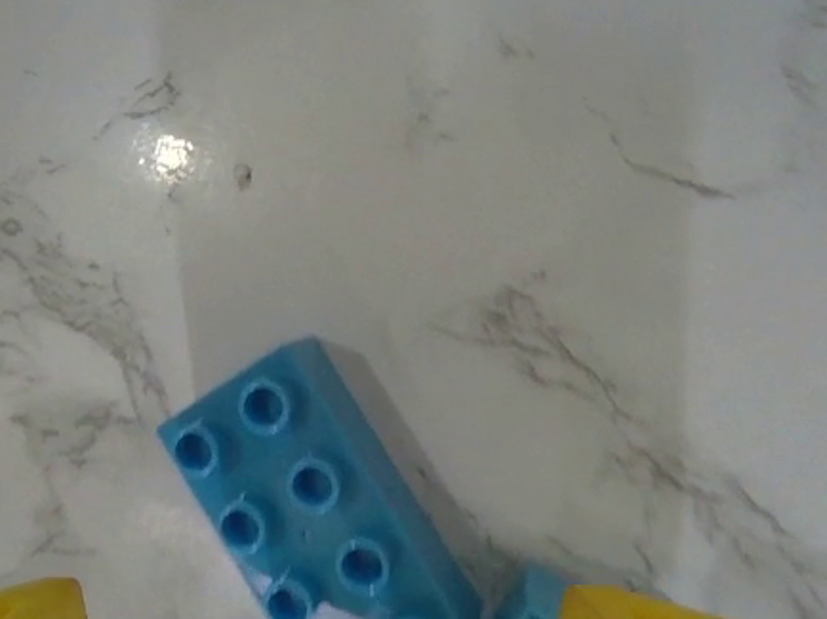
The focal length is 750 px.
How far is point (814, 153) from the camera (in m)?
0.12
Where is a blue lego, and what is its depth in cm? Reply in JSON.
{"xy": [359, 583], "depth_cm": 12.8}
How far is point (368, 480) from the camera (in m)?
0.13
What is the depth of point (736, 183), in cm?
12.9
